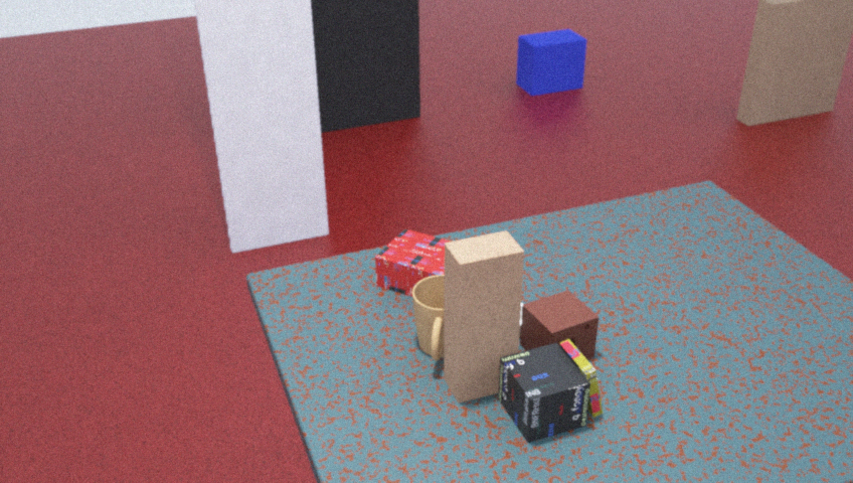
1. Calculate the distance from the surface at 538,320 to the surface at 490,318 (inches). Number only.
4.3
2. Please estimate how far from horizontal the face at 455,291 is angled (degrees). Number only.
90
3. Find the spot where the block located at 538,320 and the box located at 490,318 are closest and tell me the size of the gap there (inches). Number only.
1.8
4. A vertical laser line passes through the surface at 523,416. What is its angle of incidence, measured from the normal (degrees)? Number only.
90
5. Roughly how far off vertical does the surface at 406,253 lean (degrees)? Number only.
90
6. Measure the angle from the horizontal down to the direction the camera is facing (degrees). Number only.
31
